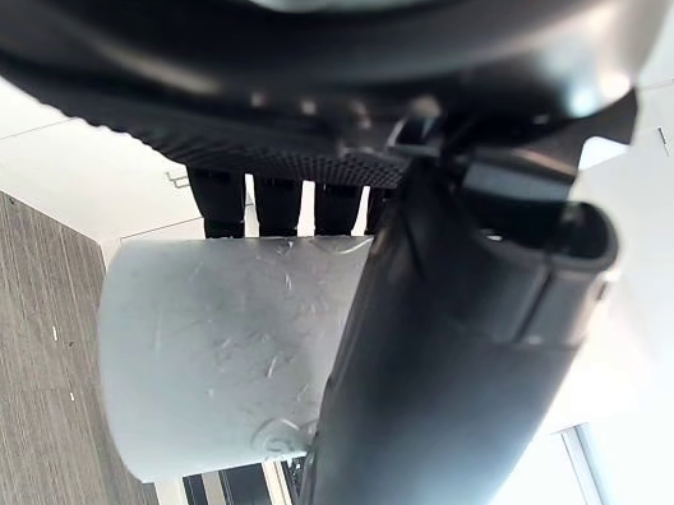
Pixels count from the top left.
- Would you say the point at (331, 438) is behind the point at (239, 283), depth-wise, from the camera's view?
- No
- Which is the closer of the two, the point at (241, 260) or the point at (406, 385)?
- The point at (406, 385)
- Measure the point at (331, 438) to the point at (241, 260), straight line. Give it in centimetres. A rough figure will do. Don't use digits.
- Five centimetres
- How far into the scene is the point at (375, 160), counting from the camera, in centimetres? A rough figure will do. Don't use digits.
- Seven centimetres
- Does the point at (275, 418) lie beyond 10 centimetres of the camera?
- No
- how far away is the point at (301, 443) from the camera in this shot
Give it in centimetres. A rough figure will do. Don't use digits.
- Eight centimetres
